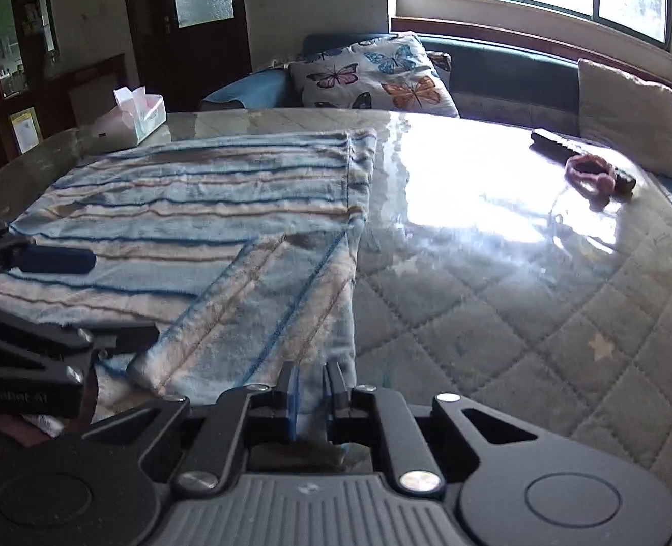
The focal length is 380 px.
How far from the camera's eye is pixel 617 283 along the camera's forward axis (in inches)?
9.13

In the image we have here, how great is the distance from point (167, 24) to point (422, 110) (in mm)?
1954

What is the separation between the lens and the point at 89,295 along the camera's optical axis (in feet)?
0.769

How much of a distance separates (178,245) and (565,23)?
8.709 feet

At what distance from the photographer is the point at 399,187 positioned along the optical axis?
0.342 metres

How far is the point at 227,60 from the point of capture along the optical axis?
2.027m

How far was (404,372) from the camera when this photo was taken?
190 mm

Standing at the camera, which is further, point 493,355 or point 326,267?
point 326,267

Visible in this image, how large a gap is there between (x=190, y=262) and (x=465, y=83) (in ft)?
5.646

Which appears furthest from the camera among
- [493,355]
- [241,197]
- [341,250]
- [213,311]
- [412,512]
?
[241,197]

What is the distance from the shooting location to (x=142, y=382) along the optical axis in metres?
0.173

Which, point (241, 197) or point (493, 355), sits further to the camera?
point (241, 197)

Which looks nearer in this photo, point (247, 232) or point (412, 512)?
point (412, 512)

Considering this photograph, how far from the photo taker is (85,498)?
0.044m

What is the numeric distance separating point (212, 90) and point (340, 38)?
1.022 m

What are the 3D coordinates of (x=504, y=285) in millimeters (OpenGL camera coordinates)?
(114, -8, -236)

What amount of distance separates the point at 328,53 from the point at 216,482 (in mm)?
1749

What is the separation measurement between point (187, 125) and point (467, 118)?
1452mm

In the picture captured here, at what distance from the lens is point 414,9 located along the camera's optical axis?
1.931m

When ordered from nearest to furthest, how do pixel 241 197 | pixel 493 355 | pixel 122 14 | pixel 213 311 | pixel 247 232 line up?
pixel 493 355 → pixel 213 311 → pixel 247 232 → pixel 241 197 → pixel 122 14

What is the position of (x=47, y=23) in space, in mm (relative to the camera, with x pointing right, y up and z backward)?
(-2404, 2179, -1959)

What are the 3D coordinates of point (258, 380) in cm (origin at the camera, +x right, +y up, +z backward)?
(-3.8, -5.3, -17.8)

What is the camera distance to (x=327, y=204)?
309mm
